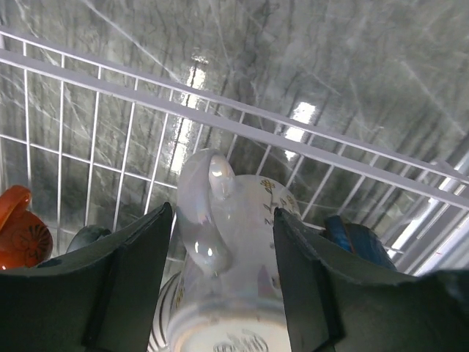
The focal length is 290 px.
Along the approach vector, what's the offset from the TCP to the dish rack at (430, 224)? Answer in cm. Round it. 7
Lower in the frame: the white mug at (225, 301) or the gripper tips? The white mug at (225, 301).
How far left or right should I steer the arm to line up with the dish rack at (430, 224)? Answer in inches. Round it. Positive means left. -8
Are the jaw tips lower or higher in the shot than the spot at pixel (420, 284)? Higher.
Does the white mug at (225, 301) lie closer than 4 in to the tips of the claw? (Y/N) Y.
